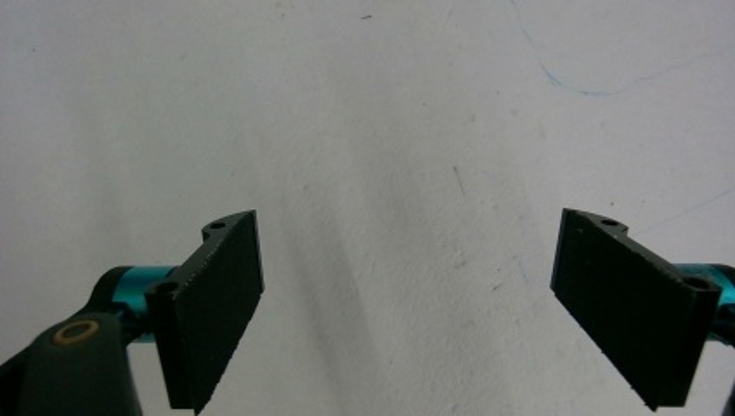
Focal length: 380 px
Prompt: Tell me how far into the scene the bare tabletop @ [390, 130] sits, measured from the camera. Use a full sentence.
Response: The image puts the bare tabletop @ [390, 130] at a depth of 17.7 centimetres.

Prompt: how far behind the surface at [189, 366], depth-wise, is the surface at [425, 54]? Use a full sentence.
Response: The front-to-back separation from the surface at [189, 366] back to the surface at [425, 54] is 11.9 centimetres.

Prompt: Would you say the surface at [297, 174] or the surface at [671, 85] is farther from the camera? Use a full sentence.
Response: Of the surface at [297, 174] and the surface at [671, 85], the more distant from the viewpoint is the surface at [671, 85].

Prompt: Taking 10 centimetres as the threshold, is the surface at [689, 174] beyond it from the camera? True or false?
Response: True

Prompt: Guess how far the surface at [669, 214] is from the lens. Use a full sentence.
Response: The depth of the surface at [669, 214] is 19.2 centimetres.

Prompt: Check: the surface at [344, 37] nearer than 7 centimetres to camera? True or false?
Response: False

